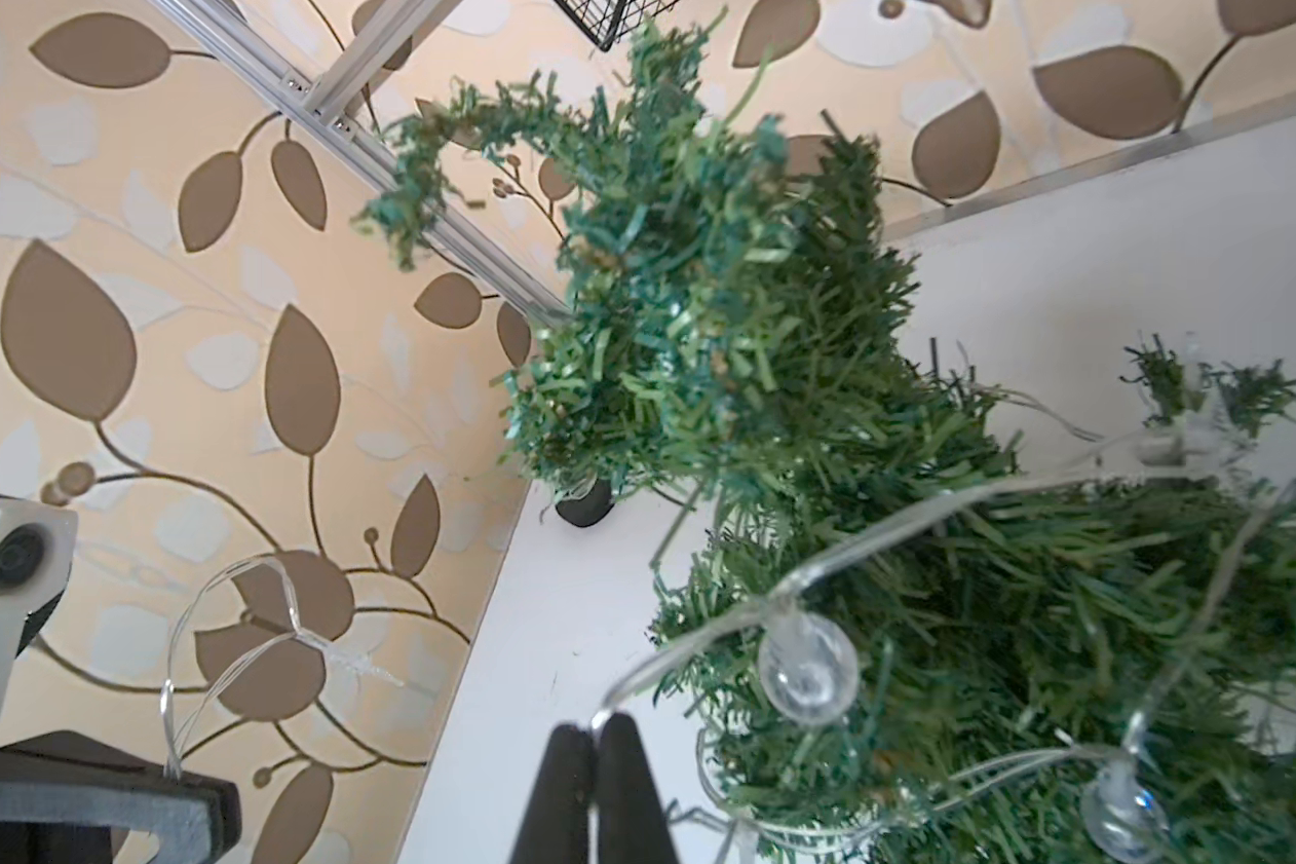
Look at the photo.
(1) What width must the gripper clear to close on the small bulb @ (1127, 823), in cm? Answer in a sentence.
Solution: The real width of the small bulb @ (1127, 823) is roughly 1.7 centimetres.
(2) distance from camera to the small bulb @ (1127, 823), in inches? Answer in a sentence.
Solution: The range from the camera to the small bulb @ (1127, 823) is 6.2 inches.
